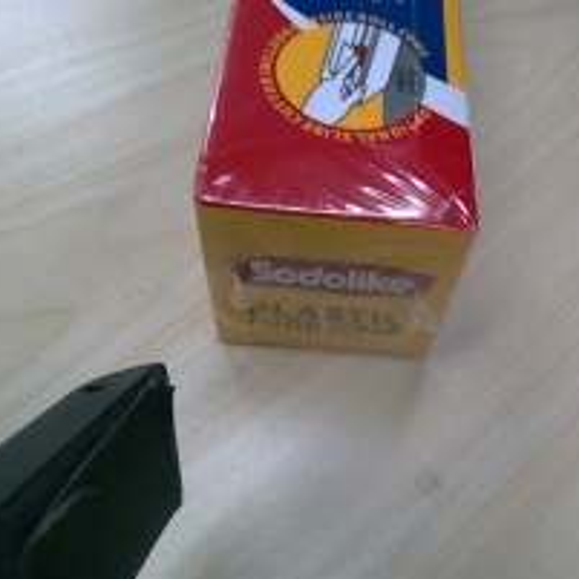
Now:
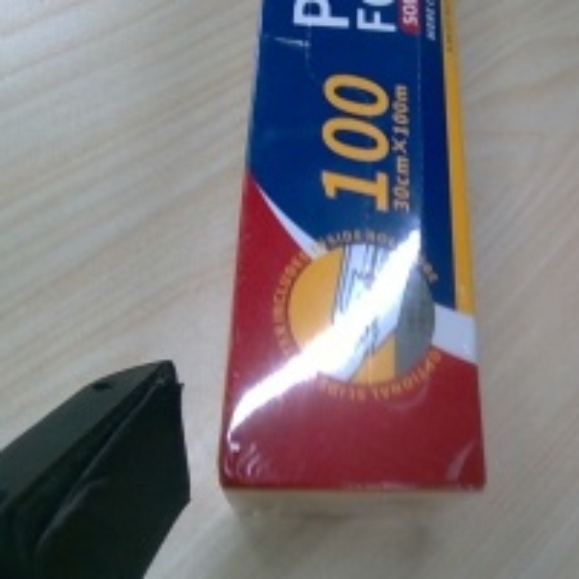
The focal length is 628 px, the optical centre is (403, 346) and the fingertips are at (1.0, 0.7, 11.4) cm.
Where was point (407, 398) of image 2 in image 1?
[394, 144]
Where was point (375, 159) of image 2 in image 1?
out of view
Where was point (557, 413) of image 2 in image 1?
[563, 279]
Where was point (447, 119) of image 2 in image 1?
out of view
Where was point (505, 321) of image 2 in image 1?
[507, 193]
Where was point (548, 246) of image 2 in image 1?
[550, 137]
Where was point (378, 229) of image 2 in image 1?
[370, 12]
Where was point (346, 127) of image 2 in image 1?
out of view
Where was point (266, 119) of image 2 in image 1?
out of view
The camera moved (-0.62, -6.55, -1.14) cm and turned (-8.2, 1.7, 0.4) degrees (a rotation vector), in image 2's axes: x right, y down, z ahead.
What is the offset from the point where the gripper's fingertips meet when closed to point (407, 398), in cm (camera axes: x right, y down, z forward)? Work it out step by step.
In image 1: (394, 144)
Lens distortion: small
Corrected for the turn = (394, 144) rotated by (8.2, -1.7, -0.4) degrees = (372, 39)
Shift in y = 39 - 398 = -359 px
Pixels from centre = 39 - 346 = -307 px
Depth = (focal length × move down - pixels from centre × move ahead) / shift = (628 × (-6.55) - (-307) × (-1.14)) / (-359) = (-4113.4 - 349.98) / (-359) = -4463.38 / (-359) = 12.4 cm
Right of the camera = (x - centre x) × depth / focal length = (407 - 403) × 12.4 / 628 = 0.1 cm
Down from the camera = (y - centre y) × depth / focal length = (398 - 346) × 12.4 / 628 = 1.0 cm
From the fingertips = (right, down, depth) - fingertips = (0.1, 1.0, 12.4) - (1.0, 0.7, 11.4) = (-0.9, 0.3, 1.0) cm
Is that point where the fingertips would close? maybe
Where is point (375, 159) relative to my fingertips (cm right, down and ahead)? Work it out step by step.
In image 1: out of view, so can't triangulate
Depth by eye ≈ 13.9 cm
Right of the camera = (x - centre x) × depth / focal length = (375 - 403) × 13.9 / 628 = -0.6 cm
Down from the camera = (y - centre y) × depth / focal length = (159 - 346) × 13.9 / 628 = -4.1 cm
From the fingertips = (right, down, depth) - fingertips = (-0.6, -4.1, 13.9) - (1.0, 0.7, 11.4) = (-1.6, -4.8, 2.5) cm
Is that point where the fingertips would close? no
